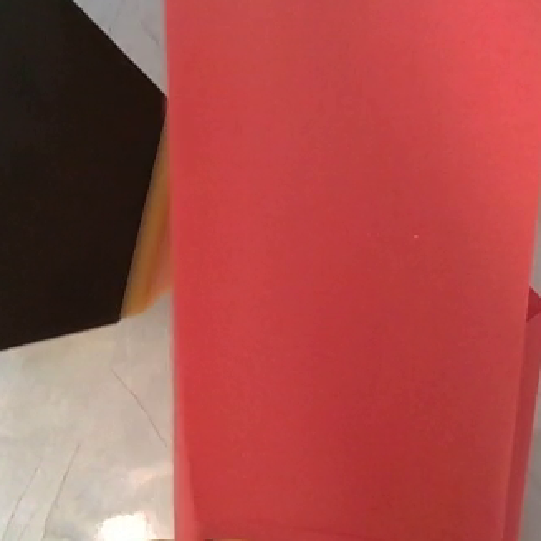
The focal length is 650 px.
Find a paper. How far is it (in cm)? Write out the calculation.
Position in the image: (356, 111)
Endpoints: (176, 319), (525, 319)
Size in the image = 525 - 176 = 349 px
Actual size ≈ 6.3 cm
Distance = focal length · actual size / size in the image = 650 · 6.3 / 349 = 11.7 cm
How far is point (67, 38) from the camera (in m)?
0.090
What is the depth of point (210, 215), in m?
0.128
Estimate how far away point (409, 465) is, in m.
0.115
